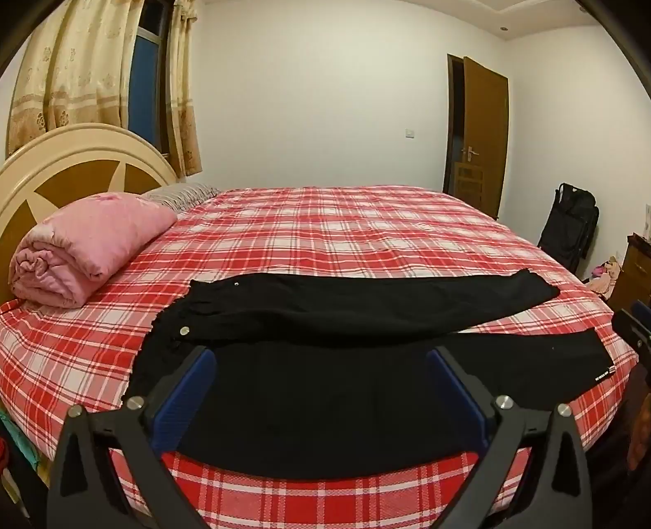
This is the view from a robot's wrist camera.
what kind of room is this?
it looks like a bedroom with white walls and a big bed.
Distance of the spot at <380, 113> from the lens in m? Digits only.
2.06
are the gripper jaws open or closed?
they're open
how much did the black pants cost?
can't tell from the photo
